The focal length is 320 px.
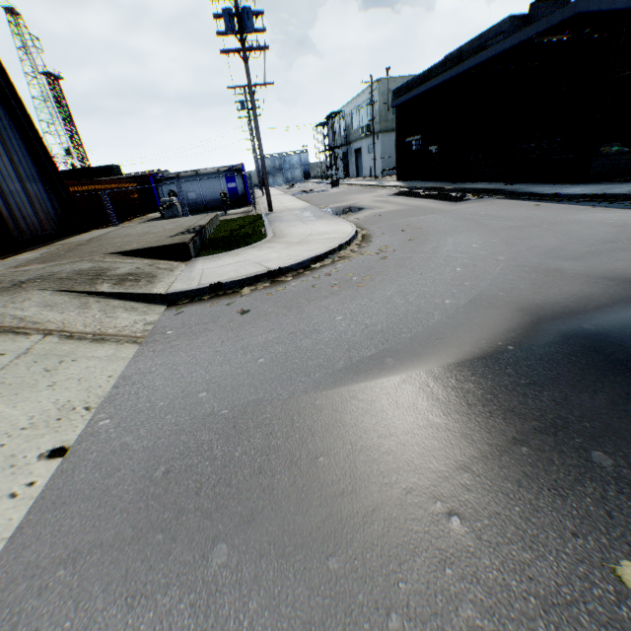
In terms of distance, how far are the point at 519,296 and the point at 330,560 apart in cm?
440

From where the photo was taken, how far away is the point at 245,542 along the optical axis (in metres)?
1.97

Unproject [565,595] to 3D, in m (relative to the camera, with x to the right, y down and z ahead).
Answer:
(1.23, 1.38, 1.56)

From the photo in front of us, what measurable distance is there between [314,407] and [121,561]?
1.71m

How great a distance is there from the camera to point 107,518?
2230 mm

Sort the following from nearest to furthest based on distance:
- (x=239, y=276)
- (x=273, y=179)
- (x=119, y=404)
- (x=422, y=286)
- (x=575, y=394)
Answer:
(x=575, y=394) → (x=119, y=404) → (x=422, y=286) → (x=239, y=276) → (x=273, y=179)

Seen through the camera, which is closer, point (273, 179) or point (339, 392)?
point (339, 392)

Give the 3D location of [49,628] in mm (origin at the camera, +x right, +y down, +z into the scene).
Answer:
(-1423, 1676, 1689)

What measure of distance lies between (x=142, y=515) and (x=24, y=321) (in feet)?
13.9

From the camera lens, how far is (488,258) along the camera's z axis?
6379 millimetres

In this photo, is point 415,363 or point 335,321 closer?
point 415,363

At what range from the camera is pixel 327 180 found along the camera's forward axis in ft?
171

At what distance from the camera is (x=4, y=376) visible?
361 cm

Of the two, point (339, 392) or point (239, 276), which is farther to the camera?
point (239, 276)

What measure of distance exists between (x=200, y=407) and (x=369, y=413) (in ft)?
5.57

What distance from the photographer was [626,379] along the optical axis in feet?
9.34

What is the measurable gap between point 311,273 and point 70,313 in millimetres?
4405

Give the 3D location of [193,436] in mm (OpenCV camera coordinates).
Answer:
(-1104, 1095, 2859)

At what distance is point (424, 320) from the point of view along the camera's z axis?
4316mm

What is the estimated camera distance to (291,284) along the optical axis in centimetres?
643

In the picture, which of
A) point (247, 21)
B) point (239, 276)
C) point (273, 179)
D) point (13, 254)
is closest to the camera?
point (239, 276)

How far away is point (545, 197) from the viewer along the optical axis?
1191 cm

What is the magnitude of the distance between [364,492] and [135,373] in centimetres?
322
